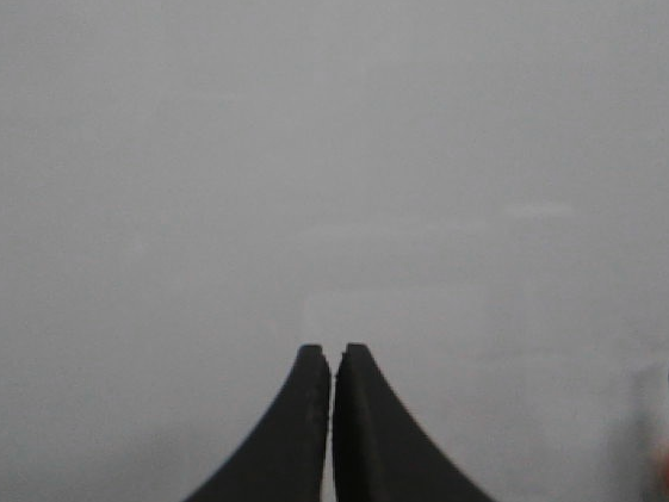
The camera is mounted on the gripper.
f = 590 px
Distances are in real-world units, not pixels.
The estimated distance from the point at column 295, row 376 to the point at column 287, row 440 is 17 mm.
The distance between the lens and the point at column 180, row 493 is 268 mm.
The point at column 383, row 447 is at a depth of 79 mm.
